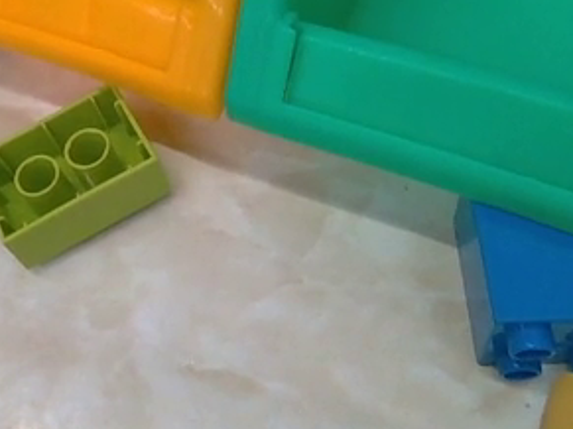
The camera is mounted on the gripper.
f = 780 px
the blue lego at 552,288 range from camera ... 18 cm
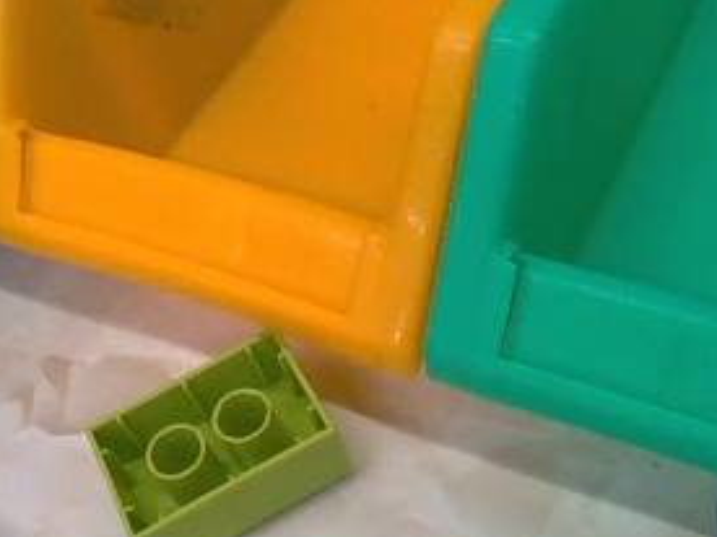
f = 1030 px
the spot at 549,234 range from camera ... 21 cm
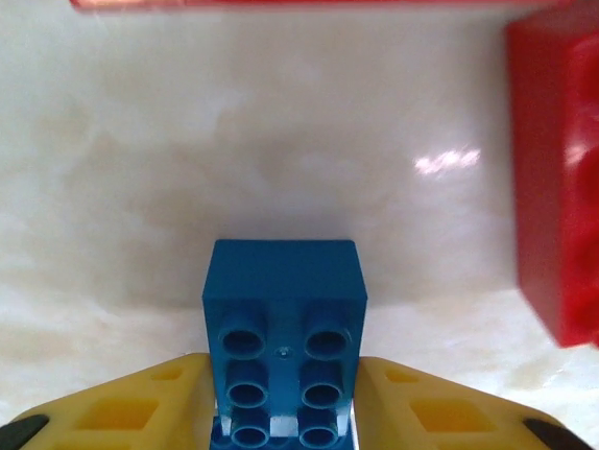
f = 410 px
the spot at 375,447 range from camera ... 8 cm
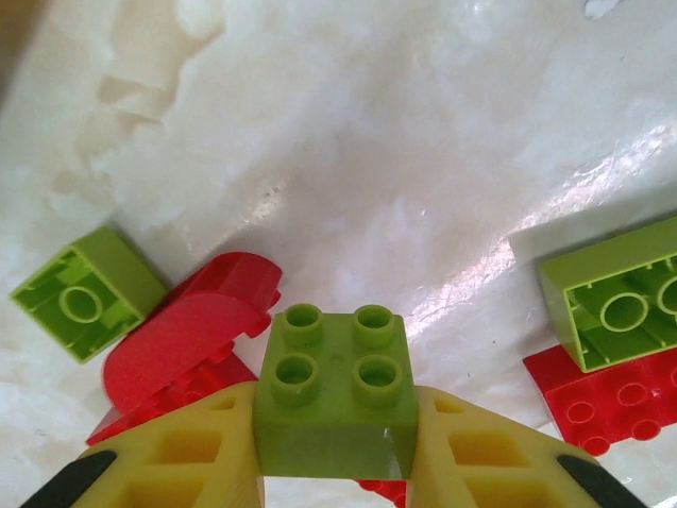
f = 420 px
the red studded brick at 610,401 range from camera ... 14 cm
